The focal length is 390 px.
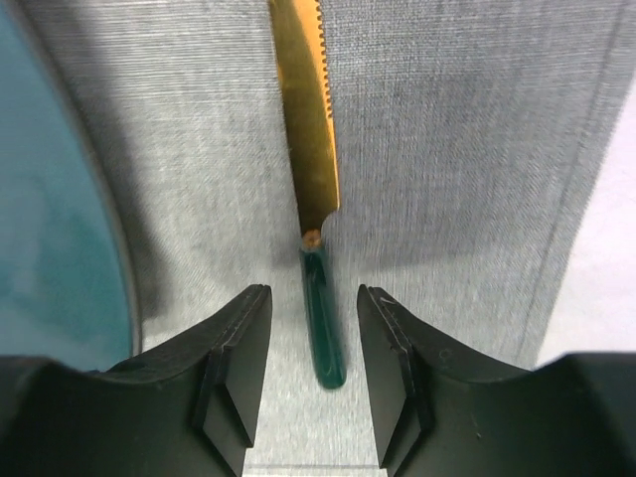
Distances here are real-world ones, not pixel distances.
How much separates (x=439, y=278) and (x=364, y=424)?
4.11 inches

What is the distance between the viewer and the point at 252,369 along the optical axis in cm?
11.5

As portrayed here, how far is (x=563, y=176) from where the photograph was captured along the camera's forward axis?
0.139 m

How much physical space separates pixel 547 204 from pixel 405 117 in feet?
0.212

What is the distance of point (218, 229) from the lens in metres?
0.152

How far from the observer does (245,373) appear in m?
0.104

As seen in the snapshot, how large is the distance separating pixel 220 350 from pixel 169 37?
9.4cm

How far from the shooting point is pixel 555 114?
128 millimetres

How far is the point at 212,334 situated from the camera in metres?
0.091

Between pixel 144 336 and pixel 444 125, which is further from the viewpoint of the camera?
pixel 144 336

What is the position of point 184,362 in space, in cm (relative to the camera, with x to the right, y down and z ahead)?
(-2.5, 2.4, 7.4)

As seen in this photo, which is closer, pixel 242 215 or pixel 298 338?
pixel 242 215

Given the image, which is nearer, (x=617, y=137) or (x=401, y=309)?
(x=401, y=309)

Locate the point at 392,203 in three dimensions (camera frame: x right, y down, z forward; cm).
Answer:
(2.8, -1.3, 14.5)

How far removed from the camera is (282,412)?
211mm

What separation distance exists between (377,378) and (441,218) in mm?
67

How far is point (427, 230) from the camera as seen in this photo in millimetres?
151
